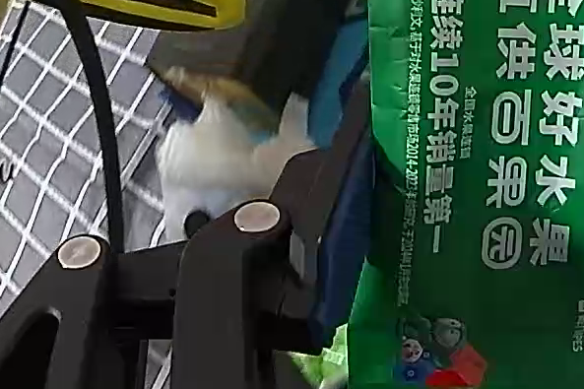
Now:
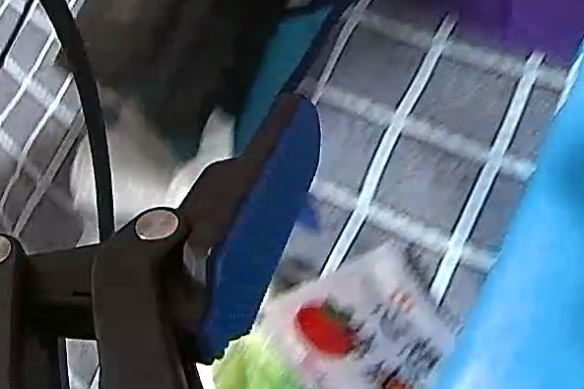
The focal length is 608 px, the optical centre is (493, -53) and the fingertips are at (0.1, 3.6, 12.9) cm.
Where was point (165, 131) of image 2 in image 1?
[248, 123]
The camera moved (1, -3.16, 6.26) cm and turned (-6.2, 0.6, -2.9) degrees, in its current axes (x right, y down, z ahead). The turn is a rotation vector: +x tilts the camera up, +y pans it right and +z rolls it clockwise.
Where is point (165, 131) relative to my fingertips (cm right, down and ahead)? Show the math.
Same point in image 1: (248, 123)
Lens distortion: too large to triangulate
Depth ≈ 21.5 cm
Right of the camera ≈ -13.4 cm
Down from the camera ≈ 7.5 cm
From the fingertips = (right, down, depth) - fingertips = (-13.4, 7.5, 21.5) - (0.1, 3.6, 12.9) = (-13.5, 3.9, 8.6) cm
Between the fingers? no
